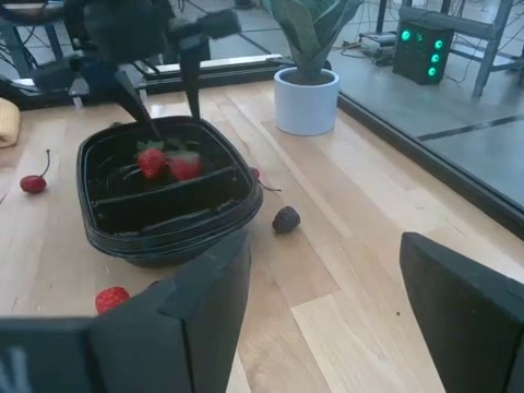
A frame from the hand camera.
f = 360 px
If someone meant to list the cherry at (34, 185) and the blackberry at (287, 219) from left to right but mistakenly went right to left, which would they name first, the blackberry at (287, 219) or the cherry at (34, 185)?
the blackberry
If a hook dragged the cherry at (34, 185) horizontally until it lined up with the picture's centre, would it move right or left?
right
